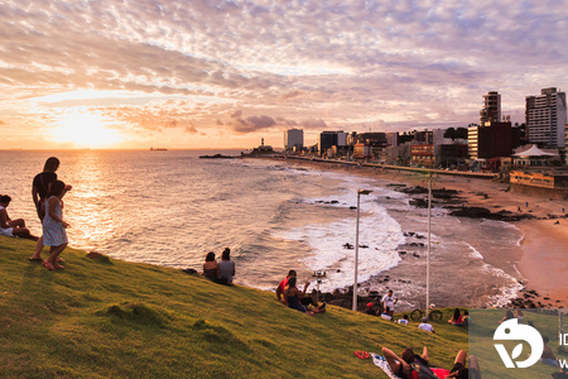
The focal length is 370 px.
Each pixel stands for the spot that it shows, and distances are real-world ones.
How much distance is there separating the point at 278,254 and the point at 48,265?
27.2m

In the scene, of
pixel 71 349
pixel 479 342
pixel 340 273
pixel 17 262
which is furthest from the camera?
pixel 340 273

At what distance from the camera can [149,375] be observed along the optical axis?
5485mm

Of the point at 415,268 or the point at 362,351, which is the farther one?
the point at 415,268

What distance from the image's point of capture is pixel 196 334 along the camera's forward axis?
6.93 metres

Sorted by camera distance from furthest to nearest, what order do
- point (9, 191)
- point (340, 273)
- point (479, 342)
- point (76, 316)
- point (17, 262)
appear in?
point (9, 191) > point (340, 273) > point (479, 342) > point (17, 262) > point (76, 316)

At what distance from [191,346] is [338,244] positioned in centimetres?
3331

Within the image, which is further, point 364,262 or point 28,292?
point 364,262

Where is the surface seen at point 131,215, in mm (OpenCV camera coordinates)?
(-22069, 3642, 53372)

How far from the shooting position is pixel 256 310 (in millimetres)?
10512

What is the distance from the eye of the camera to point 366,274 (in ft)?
98.1

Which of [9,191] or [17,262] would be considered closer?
[17,262]

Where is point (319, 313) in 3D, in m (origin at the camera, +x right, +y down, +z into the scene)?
(1.10, 3.88, 12.16)

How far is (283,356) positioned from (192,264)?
938 inches

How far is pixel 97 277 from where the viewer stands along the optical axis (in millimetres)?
8942

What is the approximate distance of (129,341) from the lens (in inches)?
240

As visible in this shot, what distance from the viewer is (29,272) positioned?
25.8 ft

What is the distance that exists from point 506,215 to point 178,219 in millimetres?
47488

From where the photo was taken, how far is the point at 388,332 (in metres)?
11.7

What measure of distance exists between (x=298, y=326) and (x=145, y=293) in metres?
4.03

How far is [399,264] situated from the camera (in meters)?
32.7

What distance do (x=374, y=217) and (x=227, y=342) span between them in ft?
163

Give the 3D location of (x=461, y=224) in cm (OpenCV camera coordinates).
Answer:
(2300, 436, 5019)
